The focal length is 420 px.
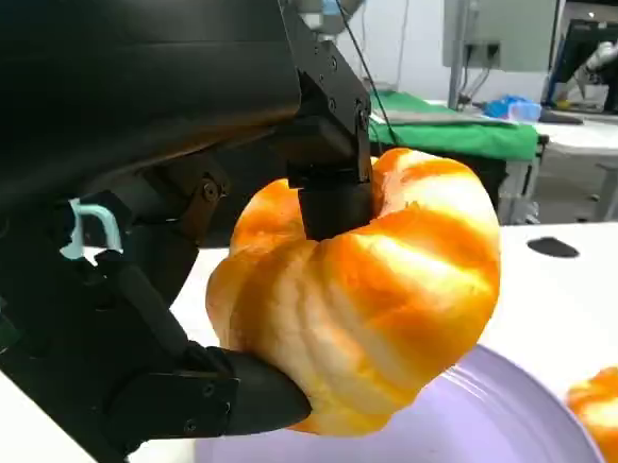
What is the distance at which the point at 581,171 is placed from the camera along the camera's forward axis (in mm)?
2938

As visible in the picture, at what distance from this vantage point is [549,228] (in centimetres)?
59.4

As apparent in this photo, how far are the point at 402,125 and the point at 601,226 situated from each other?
0.393 m

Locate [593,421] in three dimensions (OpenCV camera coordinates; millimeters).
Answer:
(154, 103, 225)

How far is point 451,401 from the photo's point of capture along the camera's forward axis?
26.2cm

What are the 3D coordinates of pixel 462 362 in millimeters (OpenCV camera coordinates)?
(103, 89, 282)

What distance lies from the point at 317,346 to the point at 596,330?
0.340m

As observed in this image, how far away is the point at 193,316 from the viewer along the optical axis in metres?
0.356

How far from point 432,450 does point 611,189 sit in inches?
44.94

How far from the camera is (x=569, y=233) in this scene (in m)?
0.578

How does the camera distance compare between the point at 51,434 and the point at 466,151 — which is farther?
the point at 466,151

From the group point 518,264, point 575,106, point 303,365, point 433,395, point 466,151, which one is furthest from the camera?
point 575,106

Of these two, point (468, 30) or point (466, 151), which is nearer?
point (466, 151)

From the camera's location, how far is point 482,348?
0.279 metres

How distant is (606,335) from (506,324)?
0.080 metres

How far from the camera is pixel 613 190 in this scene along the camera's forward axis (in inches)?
42.47

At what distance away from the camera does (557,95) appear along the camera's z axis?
2.267 metres
